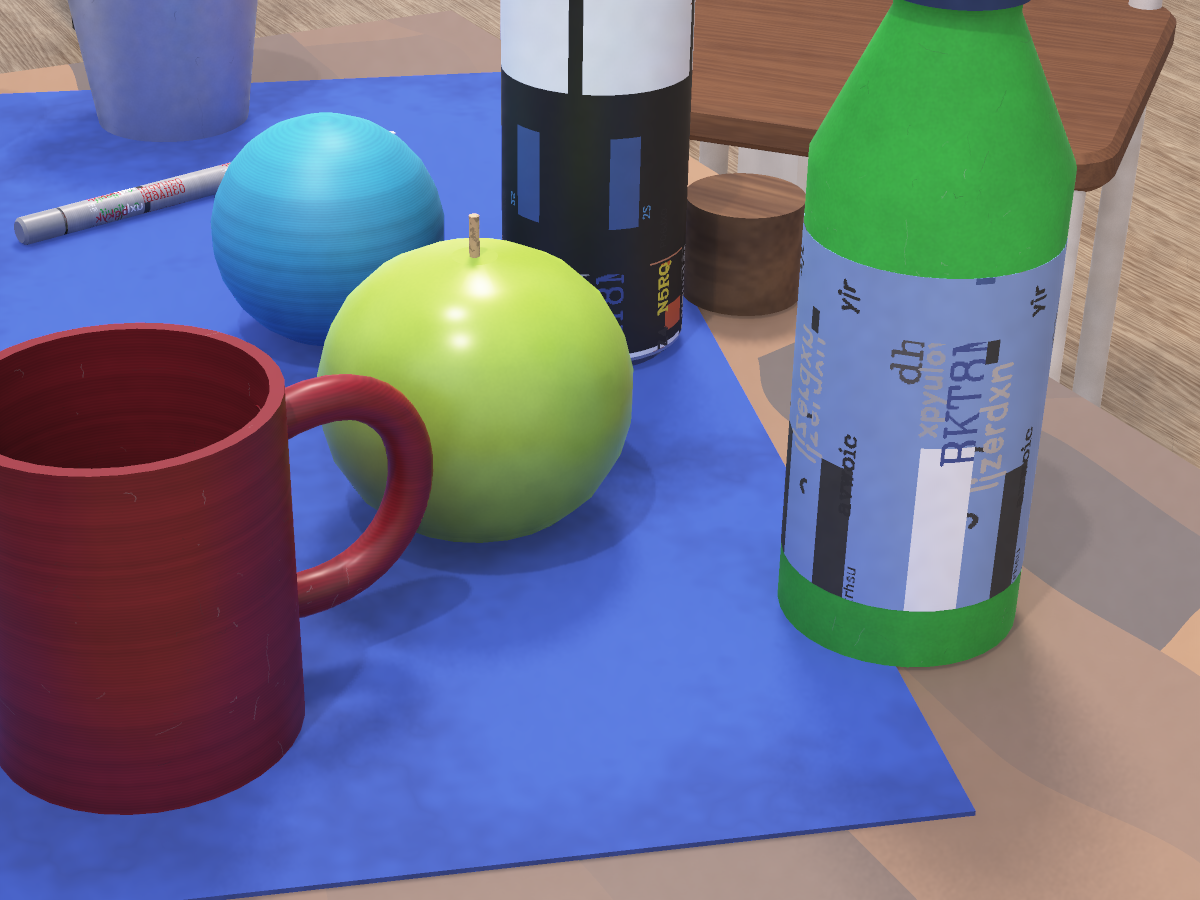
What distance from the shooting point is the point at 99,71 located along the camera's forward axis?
0.734 meters

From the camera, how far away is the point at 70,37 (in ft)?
10.194

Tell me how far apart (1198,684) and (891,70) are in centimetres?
15.7

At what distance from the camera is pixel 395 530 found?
1.469 ft

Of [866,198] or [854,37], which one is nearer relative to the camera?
[866,198]

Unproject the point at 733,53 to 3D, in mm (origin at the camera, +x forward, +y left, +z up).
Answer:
(1613, -106, 314)

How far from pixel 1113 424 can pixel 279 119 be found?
35.1 centimetres

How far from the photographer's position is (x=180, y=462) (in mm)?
376

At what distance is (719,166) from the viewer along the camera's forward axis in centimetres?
195.1

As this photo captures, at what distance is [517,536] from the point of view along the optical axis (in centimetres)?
48.9

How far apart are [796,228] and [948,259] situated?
0.206 metres

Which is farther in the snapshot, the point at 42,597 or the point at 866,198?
the point at 866,198

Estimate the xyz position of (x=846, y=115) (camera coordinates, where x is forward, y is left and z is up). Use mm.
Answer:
(418, -50, 68)

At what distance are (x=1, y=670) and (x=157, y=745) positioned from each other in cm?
3.4

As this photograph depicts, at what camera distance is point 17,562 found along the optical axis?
1.258 feet

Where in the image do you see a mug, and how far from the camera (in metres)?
(168,558), 0.383 metres

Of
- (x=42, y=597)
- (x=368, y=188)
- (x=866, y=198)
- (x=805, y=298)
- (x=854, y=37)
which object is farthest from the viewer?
(x=854, y=37)

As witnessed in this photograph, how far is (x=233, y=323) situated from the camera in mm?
609
